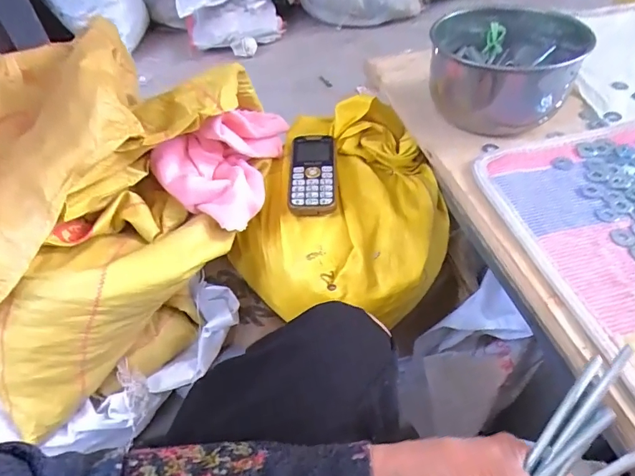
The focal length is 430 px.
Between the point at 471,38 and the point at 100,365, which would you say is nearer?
the point at 100,365

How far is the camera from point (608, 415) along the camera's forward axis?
25.5 cm

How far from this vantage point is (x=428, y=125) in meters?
0.546

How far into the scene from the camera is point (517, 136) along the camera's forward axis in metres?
0.499

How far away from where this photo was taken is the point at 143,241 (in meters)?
0.476

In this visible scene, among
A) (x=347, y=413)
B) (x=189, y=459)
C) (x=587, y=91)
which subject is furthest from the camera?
(x=587, y=91)

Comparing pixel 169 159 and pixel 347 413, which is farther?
pixel 169 159

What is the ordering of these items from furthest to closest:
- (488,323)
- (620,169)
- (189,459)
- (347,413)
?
(488,323), (620,169), (347,413), (189,459)

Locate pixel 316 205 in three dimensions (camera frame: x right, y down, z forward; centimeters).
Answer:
(-0.1, -3.8, 50.7)

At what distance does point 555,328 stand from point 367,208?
0.258m

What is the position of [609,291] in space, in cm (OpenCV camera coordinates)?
(23.3, 4.3, 34.5)

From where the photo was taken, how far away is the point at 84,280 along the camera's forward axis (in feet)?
1.376

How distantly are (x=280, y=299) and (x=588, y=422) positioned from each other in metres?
0.321

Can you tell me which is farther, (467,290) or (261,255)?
(467,290)

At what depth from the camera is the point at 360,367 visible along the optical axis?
0.346m

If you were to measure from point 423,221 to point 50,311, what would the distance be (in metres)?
0.418

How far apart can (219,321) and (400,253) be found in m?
0.234

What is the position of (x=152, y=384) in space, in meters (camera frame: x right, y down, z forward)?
(-0.200, 0.177, 0.522)

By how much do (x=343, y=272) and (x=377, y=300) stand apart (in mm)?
50

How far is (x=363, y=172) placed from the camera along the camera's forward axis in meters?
0.570

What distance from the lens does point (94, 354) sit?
0.458 m

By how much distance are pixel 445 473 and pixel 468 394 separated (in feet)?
1.151

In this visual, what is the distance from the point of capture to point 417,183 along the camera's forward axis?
58.3cm
